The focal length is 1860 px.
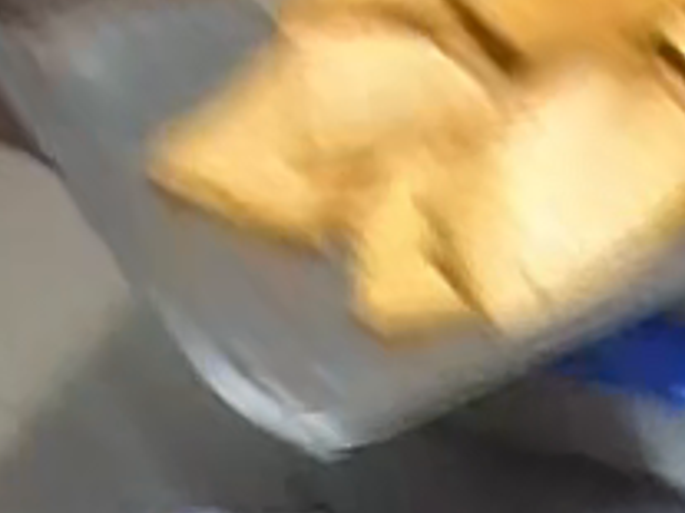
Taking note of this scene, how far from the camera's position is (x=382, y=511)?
75.1 centimetres

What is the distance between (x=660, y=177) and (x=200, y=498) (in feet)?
0.820

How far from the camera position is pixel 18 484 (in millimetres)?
768

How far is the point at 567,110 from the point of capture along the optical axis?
645mm

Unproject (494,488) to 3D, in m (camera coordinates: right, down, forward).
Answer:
(0.062, 0.094, 0.756)

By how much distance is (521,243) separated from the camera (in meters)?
0.634

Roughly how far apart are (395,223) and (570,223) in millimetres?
65

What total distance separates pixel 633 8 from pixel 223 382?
0.682 ft

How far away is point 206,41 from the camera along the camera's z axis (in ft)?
2.519

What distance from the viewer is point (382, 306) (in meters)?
0.641

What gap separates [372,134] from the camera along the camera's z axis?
687 millimetres

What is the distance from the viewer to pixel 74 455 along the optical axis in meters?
0.775

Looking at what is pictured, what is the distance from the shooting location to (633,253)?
633mm

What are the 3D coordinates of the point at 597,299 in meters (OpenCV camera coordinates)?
(0.087, 0.015, 0.633)

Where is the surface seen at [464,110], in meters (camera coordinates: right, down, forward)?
(0.045, -0.054, 0.685)
